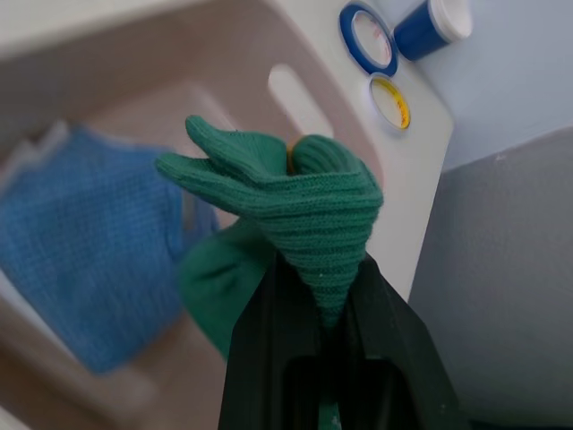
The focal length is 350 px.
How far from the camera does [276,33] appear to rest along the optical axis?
25.4cm

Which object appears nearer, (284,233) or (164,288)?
(284,233)

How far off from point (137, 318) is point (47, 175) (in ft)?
0.255

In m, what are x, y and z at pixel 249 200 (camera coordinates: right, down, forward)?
(-0.007, -0.002, 0.069)

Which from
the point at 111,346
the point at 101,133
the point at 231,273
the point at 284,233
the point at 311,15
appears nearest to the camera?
the point at 284,233

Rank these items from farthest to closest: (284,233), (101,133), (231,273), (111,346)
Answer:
(101,133)
(111,346)
(231,273)
(284,233)

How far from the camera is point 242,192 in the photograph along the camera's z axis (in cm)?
7.0

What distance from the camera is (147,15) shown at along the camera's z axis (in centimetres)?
17.5

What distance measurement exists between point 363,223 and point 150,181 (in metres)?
0.149

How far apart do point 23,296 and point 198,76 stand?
191mm

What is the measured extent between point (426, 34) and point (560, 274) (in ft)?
1.270

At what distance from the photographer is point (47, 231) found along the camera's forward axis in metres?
0.149

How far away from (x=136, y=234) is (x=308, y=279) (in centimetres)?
13.4

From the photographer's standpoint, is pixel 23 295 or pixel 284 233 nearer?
pixel 284 233

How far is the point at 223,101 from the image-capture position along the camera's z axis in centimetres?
28.8

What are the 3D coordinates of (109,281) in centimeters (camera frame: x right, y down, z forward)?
(-8.2, 3.2, 16.2)

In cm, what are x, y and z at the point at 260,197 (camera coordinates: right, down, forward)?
(-0.5, -0.3, 6.8)

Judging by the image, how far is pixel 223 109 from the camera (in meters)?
0.290

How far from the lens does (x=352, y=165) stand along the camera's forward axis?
78mm

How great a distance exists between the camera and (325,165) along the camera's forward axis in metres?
0.084

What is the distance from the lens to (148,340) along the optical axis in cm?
16.7

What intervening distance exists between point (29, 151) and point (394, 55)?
1.720ft

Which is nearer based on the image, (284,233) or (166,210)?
(284,233)
